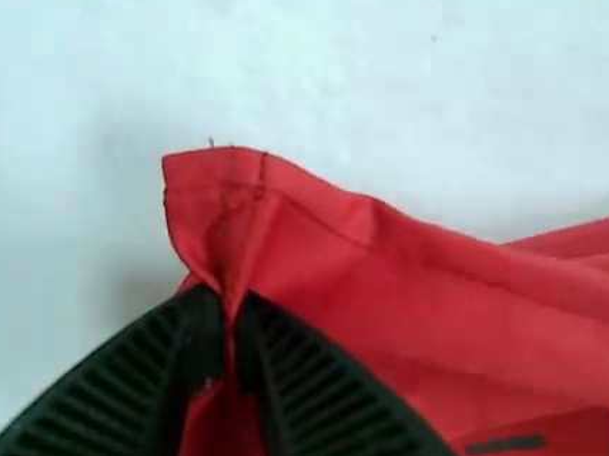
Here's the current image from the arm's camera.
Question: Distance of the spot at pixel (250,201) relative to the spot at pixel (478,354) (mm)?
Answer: 62

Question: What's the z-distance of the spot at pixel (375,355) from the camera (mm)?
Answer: 151

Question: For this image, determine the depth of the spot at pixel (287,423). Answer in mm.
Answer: 94

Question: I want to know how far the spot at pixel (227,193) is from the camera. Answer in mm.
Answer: 138

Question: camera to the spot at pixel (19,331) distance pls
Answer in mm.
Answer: 163

